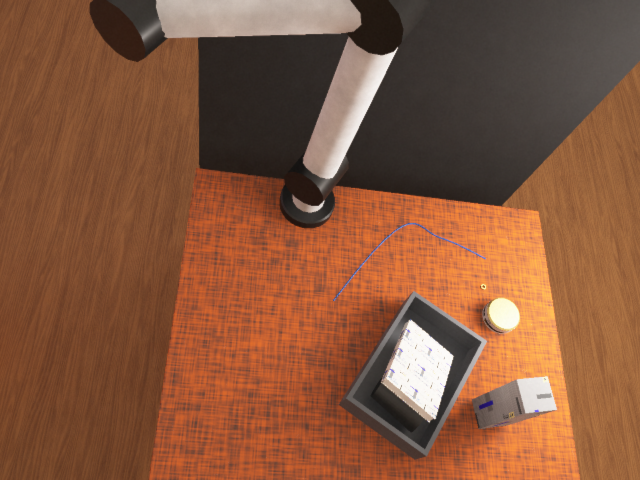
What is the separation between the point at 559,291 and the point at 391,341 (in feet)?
4.367

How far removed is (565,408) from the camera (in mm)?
1353

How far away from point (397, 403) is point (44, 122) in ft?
6.066

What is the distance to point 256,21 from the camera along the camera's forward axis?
86.0 cm

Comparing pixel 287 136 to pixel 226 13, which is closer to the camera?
pixel 226 13

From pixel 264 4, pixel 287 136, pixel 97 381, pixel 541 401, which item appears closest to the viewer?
pixel 264 4

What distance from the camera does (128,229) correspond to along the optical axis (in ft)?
7.079

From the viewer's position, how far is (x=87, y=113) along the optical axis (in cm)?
234.3

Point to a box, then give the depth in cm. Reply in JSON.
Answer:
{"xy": [514, 402], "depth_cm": 114.2}

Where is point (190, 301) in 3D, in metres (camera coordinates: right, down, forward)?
(-0.293, 0.139, 1.300)

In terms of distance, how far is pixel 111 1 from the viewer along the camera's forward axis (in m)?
0.823

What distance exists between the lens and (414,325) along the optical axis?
130.4 cm

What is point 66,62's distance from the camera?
2.432m

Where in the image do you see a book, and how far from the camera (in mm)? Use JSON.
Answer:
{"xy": [418, 370], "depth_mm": 1225}

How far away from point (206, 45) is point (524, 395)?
0.987m

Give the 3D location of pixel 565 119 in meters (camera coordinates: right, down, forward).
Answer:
(0.618, -0.304, 1.446)

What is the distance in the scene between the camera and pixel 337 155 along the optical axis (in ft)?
3.908

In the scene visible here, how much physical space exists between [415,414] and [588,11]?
0.888 meters

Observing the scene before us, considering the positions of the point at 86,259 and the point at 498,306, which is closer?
the point at 498,306
